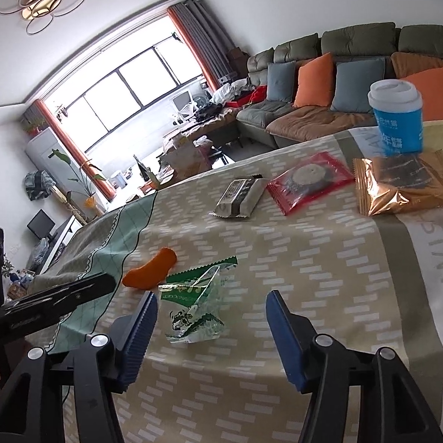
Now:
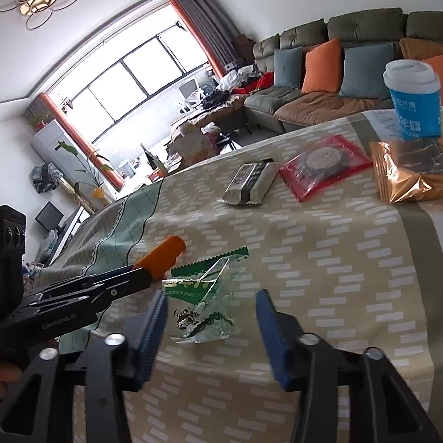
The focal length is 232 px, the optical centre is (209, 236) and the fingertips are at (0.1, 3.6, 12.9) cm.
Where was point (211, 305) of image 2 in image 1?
[204, 307]
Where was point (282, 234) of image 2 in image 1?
[268, 245]
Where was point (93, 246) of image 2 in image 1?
[88, 255]
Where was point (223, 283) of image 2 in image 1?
[214, 288]
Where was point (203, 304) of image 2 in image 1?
[196, 307]
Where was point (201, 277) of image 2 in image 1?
[194, 283]
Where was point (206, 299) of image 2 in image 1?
[199, 302]
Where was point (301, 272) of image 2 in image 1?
[285, 279]
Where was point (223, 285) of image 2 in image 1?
[214, 290]
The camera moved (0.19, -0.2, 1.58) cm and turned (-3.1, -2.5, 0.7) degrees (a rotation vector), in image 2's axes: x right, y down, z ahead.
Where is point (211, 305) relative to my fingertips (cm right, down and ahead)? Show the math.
Match in image 1: (204, 307)
Lens distortion: too large to triangulate
Estimated depth: about 12.7 cm
Right of the camera = (x - centre x) * depth / focal length = (211 - 209) * 12.7 / 232 = 0.1 cm
Down from the camera = (y - centre y) * depth / focal length = (305 - 236) * 12.7 / 232 = 3.8 cm
From the fingertips = (right, down, depth) - fingertips = (0.1, 3.8, 12.7) - (0.1, 3.6, 12.9) = (0.0, 0.2, -0.2) cm
If I closed now, would that point be between the fingertips? yes
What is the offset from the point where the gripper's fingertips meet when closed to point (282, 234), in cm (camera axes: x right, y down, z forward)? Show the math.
Match in image 1: (268, 245)
Lens distortion: small
Without the rotation = (268, 245) rotated by (3.1, 2.5, -0.7) degrees = (279, 232)
Parallax in x = 279 - 282 = -3 px, too small to triangulate
Estimated depth: about 16.7 cm
Right of the camera: about 5.4 cm
Down from the camera: about -0.1 cm
From the fingertips = (right, down, depth) - fingertips = (5.4, -0.1, 16.7) - (0.1, 3.6, 12.9) = (5.3, -3.7, 3.8) cm
If I closed now, would that point be between the fingertips? no
